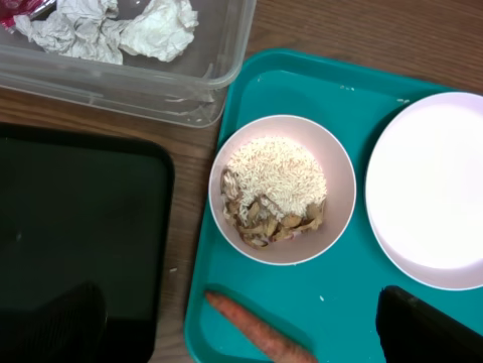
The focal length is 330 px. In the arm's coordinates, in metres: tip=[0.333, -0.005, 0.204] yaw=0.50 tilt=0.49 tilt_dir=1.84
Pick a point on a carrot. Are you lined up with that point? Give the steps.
Carrot: pixel (278, 347)
Going straight down, the gripper lands at: (216, 228)
Error right in the picture ≈ 0.056 m
Error up in the picture ≈ -0.107 m
Picture right, in the arm's axes = (cos(yaw), sin(yaw)) = (cos(0.50), sin(0.50)) = (0.878, 0.479)
Picture up, in the arm's axes = (-sin(yaw), cos(yaw)) = (-0.479, 0.878)
Move = error right × picture right + error up × picture up = 0.056 × (0.878, 0.479) + (-0.107) × (-0.479, 0.878) = (0.100, -0.067) m
New position = tip + move = (0.333, -0.005) + (0.100, -0.067) = (0.433, -0.072) m
Length of the move = √(0.100² + (-0.067)²) = 0.120 m
Lined up (within 0.02 m)? 0.120 ≥ 0.02, so no
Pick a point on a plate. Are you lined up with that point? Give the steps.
Plate: pixel (457, 187)
Going straight down, the gripper lands at: (216, 228)
Error right in the picture ≈ 0.242 m
Error up in the picture ≈ 0.035 m
Picture right, in the arm's axes = (cos(yaw), sin(yaw)) = (cos(0.50), sin(0.50)) = (0.878, 0.479)
Picture up, in the arm's axes = (-sin(yaw), cos(yaw)) = (-0.479, 0.878)
Move = error right × picture right + error up × picture up = 0.242 × (0.878, 0.479) + 0.035 × (-0.479, 0.878) = (0.196, 0.147) m
New position = tip + move = (0.333, -0.005) + (0.196, 0.147) = (0.529, 0.142) m
Length of the move = √(0.196² + 0.147²) = 0.245 m
Lined up (within 0.02 m)? 0.245 ≥ 0.02, so no
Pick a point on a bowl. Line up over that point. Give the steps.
Bowl: pixel (285, 252)
Going straight down, the gripper lands at: (216, 228)
Error right in the picture ≈ 0.059 m
Error up in the picture ≈ -0.022 m
Picture right, in the arm's axes = (cos(yaw), sin(yaw)) = (cos(0.50), sin(0.50)) = (0.878, 0.479)
Picture up, in the arm's axes = (-sin(yaw), cos(yaw)) = (-0.479, 0.878)
Move = error right × picture right + error up × picture up = 0.059 × (0.878, 0.479) + (-0.022) × (-0.479, 0.878) = (0.062, 0.009) m
New position = tip + move = (0.333, -0.005) + (0.062, 0.009) = (0.395, 0.004) m
Length of the move = √(0.062² + 0.009²) = 0.063 m
Already lined up (within 0.02 m)? 0.063 ≥ 0.02, so no
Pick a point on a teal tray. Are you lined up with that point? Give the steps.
Teal tray: pixel (349, 96)
Going straight down, the gripper lands at: (216, 228)
Error right in the picture ≈ 0.129 m
Error up in the picture ≈ 0.122 m
Picture right, in the arm's axes = (cos(yaw), sin(yaw)) = (cos(0.50), sin(0.50)) = (0.878, 0.479)
Picture up, in the arm's axes = (-sin(yaw), cos(yaw)) = (-0.479, 0.878)
Move = error right × picture right + error up × picture up = 0.129 × (0.878, 0.479) + 0.122 × (-0.479, 0.878) = (0.055, 0.169) m
New position = tip + move = (0.333, -0.005) + (0.055, 0.169) = (0.388, 0.164) m
Length of the move = √(0.055² + 0.169²) = 0.178 m
Lined up (within 0.02 m)? 0.178 ≥ 0.02, so no
